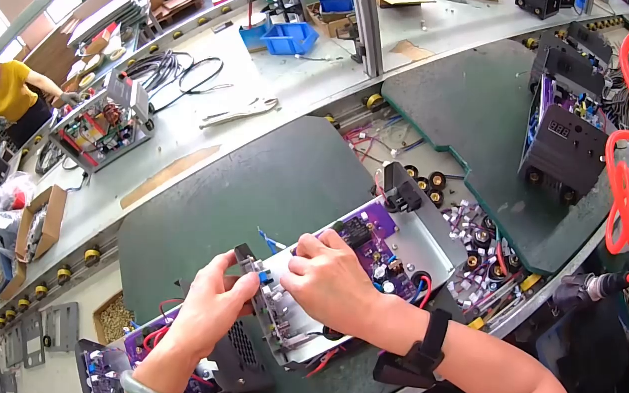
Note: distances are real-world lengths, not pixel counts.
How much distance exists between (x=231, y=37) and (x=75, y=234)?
40.94 inches

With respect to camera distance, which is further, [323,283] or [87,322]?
[87,322]

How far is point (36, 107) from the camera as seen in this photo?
52.57 inches

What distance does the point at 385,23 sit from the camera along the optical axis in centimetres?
92.4

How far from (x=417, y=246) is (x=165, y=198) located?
57.9cm

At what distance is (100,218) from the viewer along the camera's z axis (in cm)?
70.5

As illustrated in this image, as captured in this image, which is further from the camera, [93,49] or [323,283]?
[93,49]

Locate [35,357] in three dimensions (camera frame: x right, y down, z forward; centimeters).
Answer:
(-93.3, 52.6, 58.8)

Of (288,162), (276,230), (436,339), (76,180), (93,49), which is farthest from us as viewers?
(93,49)

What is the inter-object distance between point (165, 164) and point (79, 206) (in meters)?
0.358

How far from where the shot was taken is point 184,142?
2.554ft

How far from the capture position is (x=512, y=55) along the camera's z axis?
2.377ft

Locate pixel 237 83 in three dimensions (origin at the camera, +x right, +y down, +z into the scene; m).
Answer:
(-0.228, -0.347, 0.865)

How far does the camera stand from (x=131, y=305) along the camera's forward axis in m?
0.542

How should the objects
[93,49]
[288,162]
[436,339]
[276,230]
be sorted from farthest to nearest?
1. [93,49]
2. [288,162]
3. [276,230]
4. [436,339]

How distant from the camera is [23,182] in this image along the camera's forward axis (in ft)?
2.725

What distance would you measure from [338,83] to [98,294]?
0.898 metres

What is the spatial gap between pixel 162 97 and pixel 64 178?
1.623 feet

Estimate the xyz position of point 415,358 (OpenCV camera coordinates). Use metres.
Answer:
(0.102, 0.154, 0.256)

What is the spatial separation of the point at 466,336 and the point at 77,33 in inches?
111.68

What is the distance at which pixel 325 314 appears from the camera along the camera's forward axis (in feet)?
0.947

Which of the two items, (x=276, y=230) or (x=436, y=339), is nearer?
(x=436, y=339)

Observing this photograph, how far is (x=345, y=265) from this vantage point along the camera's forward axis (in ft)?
0.991
